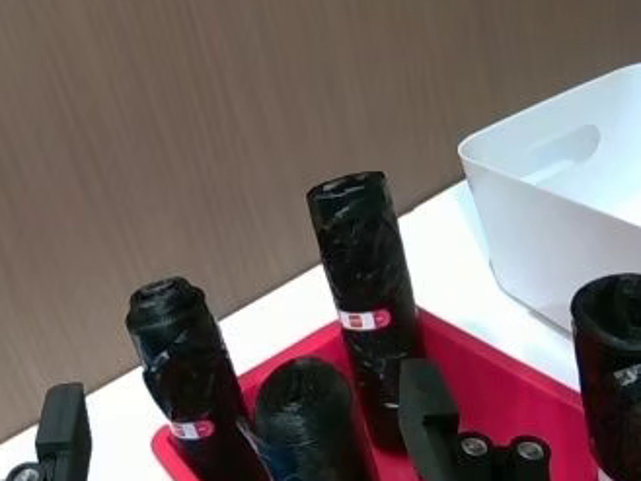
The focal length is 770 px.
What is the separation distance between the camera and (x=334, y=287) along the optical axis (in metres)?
0.44

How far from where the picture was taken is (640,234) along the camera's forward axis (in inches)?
16.66

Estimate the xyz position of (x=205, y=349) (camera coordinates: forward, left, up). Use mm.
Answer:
(377, 56, -52)

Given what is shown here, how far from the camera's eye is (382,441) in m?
0.47

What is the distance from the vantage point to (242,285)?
653 mm

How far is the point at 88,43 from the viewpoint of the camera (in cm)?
52.2

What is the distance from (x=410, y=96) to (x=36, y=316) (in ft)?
1.23

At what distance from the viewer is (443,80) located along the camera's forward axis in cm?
72.0

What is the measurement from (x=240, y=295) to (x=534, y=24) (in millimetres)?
394

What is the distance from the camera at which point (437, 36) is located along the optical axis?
70.1 cm

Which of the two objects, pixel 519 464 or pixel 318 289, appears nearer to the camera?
pixel 519 464

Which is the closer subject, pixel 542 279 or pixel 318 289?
pixel 542 279

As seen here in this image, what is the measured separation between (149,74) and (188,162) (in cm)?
7.7

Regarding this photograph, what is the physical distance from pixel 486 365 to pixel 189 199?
0.889 ft

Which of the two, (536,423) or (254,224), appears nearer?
(536,423)

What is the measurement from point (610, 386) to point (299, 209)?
0.40 m

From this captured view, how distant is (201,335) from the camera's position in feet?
1.24

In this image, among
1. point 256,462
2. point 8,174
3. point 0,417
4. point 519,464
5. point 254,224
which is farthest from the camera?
point 254,224

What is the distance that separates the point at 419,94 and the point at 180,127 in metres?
0.24

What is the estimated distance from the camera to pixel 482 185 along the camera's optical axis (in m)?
0.54

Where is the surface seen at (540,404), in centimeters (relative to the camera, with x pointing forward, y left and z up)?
(41.0, -10.7, -7.9)

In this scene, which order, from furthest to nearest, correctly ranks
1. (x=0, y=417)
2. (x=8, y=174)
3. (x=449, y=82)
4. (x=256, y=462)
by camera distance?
(x=449, y=82) > (x=0, y=417) > (x=8, y=174) > (x=256, y=462)

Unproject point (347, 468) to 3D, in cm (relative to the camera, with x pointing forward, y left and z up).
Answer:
(28.7, -0.9, -8.0)
